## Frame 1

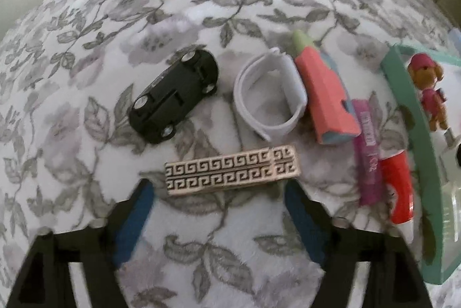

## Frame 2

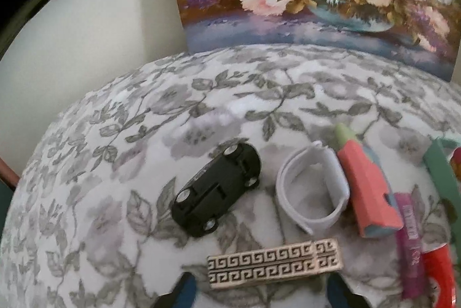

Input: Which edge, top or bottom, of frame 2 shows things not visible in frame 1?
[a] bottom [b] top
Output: b
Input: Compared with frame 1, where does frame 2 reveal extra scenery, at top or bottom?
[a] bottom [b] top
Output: b
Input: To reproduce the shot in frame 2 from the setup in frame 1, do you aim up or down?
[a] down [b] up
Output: b
